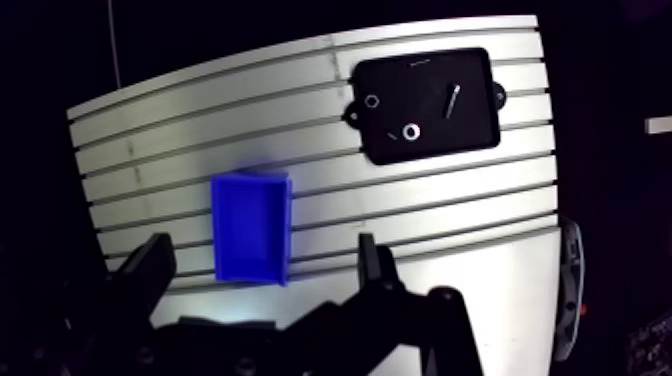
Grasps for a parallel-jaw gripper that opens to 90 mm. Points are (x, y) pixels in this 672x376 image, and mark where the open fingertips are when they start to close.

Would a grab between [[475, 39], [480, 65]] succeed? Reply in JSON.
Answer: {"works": false, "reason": "finger_hits_object"}

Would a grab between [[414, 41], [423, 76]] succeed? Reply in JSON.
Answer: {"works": true}

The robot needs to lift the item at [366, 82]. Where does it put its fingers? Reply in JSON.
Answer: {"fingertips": [[418, 45], [423, 71]]}

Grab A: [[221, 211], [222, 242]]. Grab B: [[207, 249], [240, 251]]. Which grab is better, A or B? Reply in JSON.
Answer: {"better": "B", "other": "too_narrow"}

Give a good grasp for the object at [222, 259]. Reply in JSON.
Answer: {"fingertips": [[206, 226], [237, 228]]}

